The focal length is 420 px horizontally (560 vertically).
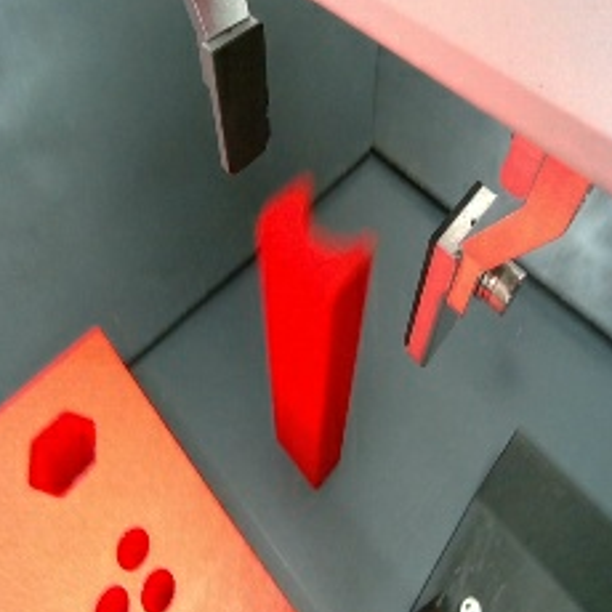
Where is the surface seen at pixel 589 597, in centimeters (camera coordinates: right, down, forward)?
(15.2, 11.8, 22.0)

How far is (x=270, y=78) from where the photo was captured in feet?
1.091

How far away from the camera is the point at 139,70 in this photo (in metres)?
0.280

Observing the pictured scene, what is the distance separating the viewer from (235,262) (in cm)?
32.4

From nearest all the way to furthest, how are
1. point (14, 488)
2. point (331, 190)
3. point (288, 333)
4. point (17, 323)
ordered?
point (288, 333) → point (14, 488) → point (17, 323) → point (331, 190)

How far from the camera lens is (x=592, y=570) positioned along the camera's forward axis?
0.219 m

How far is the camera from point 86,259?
0.879ft

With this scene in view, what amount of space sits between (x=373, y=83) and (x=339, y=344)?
291mm

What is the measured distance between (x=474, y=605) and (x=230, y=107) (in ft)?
0.715

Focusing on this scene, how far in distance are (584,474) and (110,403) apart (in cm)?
29.1

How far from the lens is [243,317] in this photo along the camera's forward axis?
0.314 meters

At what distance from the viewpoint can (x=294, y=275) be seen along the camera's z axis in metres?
0.150

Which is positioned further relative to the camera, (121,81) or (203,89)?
(203,89)

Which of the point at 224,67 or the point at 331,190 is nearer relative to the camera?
the point at 224,67

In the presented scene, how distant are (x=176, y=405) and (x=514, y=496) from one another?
8.45 inches

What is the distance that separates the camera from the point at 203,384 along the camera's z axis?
287mm

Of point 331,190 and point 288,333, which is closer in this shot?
point 288,333

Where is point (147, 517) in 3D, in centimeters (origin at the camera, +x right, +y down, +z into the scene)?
(-7.6, 7.7, 19.8)

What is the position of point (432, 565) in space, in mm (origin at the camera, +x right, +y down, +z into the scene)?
(73, 113, 237)

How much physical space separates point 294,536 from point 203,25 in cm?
20.5

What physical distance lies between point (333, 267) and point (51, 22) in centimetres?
23.2

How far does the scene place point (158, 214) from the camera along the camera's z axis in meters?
0.291

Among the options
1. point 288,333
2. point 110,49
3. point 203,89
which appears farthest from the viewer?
point 203,89
